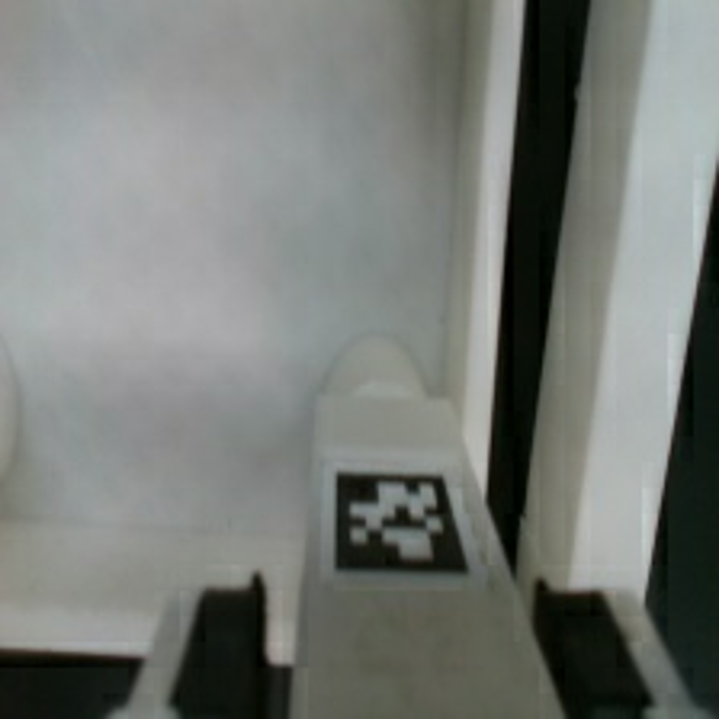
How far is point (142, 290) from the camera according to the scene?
5.49 inches

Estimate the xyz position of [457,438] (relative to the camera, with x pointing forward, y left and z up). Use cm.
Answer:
(10.3, -1.9, -1.0)

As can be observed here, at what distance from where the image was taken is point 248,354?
0.144 m

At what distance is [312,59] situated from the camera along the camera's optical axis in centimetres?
13.3

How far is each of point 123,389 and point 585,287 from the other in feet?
0.412

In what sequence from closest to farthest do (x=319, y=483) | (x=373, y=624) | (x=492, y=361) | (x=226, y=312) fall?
1. (x=373, y=624)
2. (x=319, y=483)
3. (x=492, y=361)
4. (x=226, y=312)

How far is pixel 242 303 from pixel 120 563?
0.168 feet

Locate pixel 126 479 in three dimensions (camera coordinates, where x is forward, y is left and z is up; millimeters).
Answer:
(147, 69, -20)

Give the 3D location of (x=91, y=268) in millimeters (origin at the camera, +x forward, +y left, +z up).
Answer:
(138, 74, 13)

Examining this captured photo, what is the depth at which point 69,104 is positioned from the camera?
0.131 m

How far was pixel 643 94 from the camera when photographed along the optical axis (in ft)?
0.368

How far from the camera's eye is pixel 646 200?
4.54 inches

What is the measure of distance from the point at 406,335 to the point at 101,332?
0.085 metres

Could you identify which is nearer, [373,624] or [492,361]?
[373,624]

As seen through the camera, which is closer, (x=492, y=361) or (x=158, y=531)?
(x=492, y=361)

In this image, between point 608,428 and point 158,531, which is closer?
point 608,428

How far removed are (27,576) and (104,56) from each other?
78 mm

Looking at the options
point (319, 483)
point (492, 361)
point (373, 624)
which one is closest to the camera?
point (373, 624)

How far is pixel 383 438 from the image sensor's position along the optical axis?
10.2cm

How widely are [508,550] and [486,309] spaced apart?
0.059m

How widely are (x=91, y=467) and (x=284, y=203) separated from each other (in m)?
0.070

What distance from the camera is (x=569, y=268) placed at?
138mm

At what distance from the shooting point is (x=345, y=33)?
133mm
